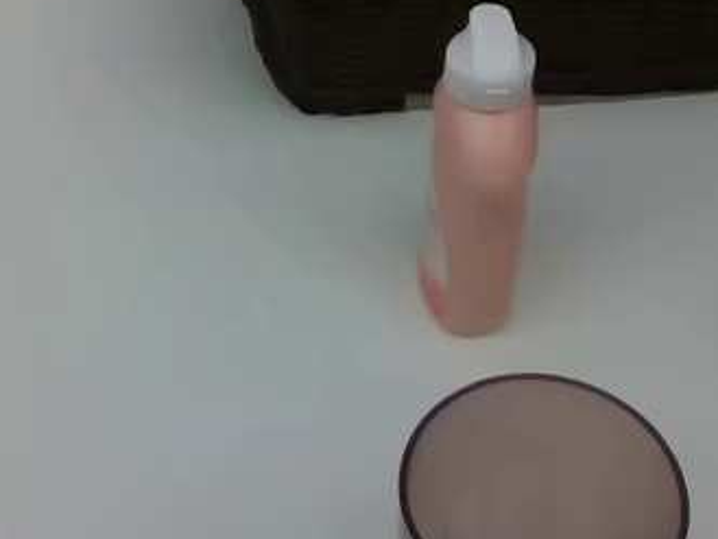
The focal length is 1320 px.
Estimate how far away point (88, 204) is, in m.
0.511
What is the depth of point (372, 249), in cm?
49.8
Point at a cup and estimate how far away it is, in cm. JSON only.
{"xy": [542, 496], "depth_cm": 36.9}
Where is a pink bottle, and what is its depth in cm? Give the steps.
Location: (483, 99)
Opposite edges: (434, 166), (530, 174)
Size in the image = √((530 - 434)² + (174 - 166)²) = 96 px
Actual size ≈ 3.1 cm
Distance from the camera = focal length · actual size / size in the image = 1320 · 3.1 / 96 = 42.6 cm
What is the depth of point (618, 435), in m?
0.335
